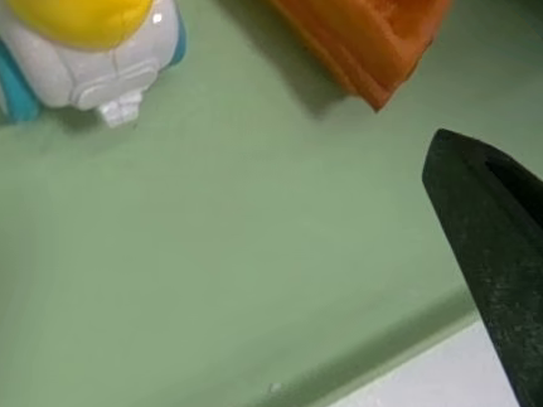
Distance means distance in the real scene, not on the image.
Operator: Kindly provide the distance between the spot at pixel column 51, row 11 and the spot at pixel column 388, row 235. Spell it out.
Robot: thirteen centimetres
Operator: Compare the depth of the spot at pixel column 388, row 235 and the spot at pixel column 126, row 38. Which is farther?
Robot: the spot at pixel column 388, row 235
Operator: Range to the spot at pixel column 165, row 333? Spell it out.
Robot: twenty-four centimetres
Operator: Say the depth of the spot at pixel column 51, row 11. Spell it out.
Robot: twenty centimetres
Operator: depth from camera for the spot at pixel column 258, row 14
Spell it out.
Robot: twenty-seven centimetres
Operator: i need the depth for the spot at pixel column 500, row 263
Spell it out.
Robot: eleven centimetres
